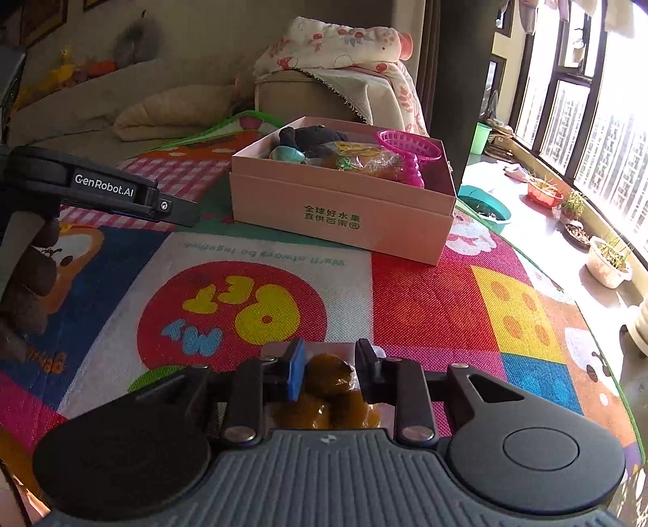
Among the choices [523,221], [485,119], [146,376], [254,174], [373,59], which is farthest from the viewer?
[485,119]

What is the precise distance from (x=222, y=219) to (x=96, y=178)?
0.611 ft

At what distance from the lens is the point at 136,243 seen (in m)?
0.251

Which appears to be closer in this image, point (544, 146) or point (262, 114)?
point (262, 114)

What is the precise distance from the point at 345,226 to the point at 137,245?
199 millimetres

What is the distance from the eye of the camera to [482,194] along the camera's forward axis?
1408 mm

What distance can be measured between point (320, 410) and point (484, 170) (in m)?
2.682

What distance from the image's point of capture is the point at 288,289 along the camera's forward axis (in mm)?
222

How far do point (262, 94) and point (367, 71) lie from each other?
0.216 metres

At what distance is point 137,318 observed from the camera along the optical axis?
18.5cm

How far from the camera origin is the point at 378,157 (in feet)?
0.907

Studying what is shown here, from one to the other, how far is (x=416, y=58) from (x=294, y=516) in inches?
36.41

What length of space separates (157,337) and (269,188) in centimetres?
15.4

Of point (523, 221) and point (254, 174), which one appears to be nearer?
point (254, 174)

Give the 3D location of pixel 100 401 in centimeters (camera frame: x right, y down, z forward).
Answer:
(-13.9, 7.8, 13.2)

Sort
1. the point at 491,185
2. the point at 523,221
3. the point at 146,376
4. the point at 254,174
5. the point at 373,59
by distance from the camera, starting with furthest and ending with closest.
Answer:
1. the point at 491,185
2. the point at 523,221
3. the point at 373,59
4. the point at 254,174
5. the point at 146,376

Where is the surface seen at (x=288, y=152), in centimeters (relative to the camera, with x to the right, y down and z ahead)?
(-3.8, -11.5, 26.9)

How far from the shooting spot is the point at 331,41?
467mm

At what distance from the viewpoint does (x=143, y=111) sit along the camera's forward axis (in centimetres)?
66.7

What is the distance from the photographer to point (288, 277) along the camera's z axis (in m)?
0.232

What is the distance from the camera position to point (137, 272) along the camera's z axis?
0.222 m

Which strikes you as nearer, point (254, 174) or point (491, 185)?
point (254, 174)

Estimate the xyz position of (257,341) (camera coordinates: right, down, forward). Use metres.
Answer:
(-0.045, 0.043, 0.184)
